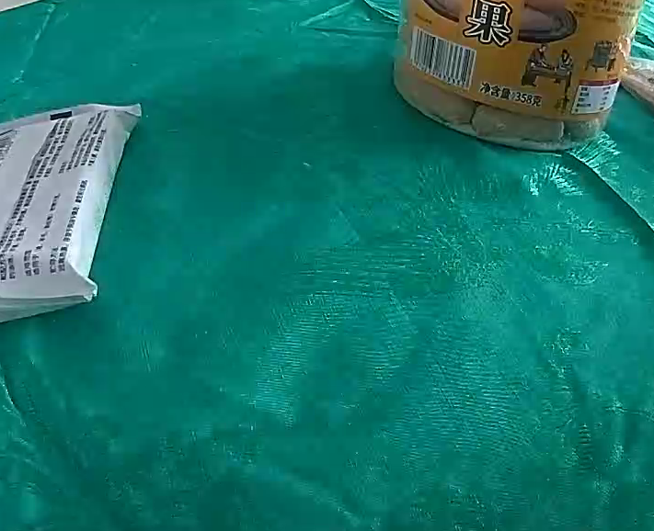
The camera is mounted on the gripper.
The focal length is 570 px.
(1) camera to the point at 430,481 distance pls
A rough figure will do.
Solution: Approximately 5 in.
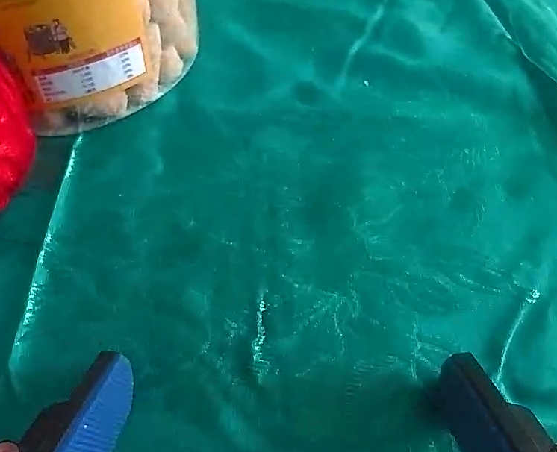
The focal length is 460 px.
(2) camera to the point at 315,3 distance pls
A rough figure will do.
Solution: Approximately 10 in.
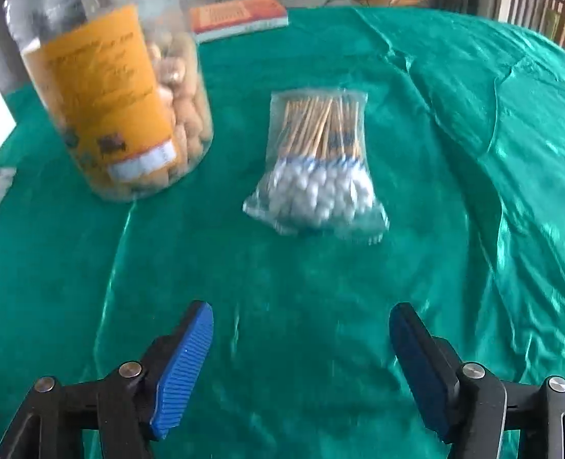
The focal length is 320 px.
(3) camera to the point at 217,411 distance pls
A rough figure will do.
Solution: Approximately 5 in.
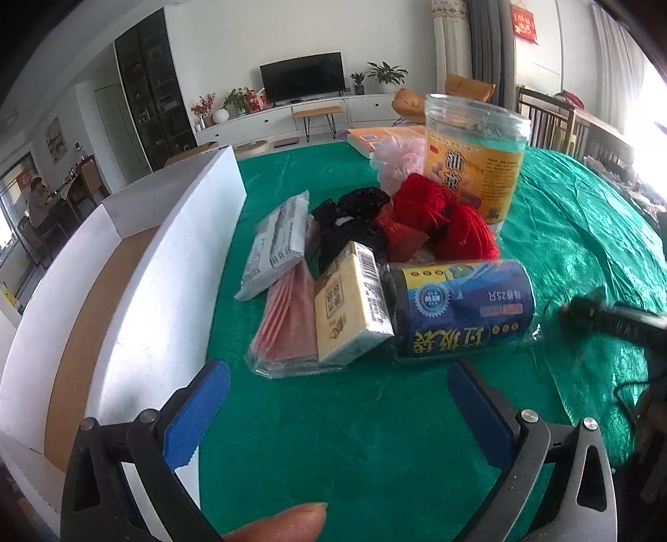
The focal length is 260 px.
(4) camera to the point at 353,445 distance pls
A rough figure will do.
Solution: Approximately 6 in.
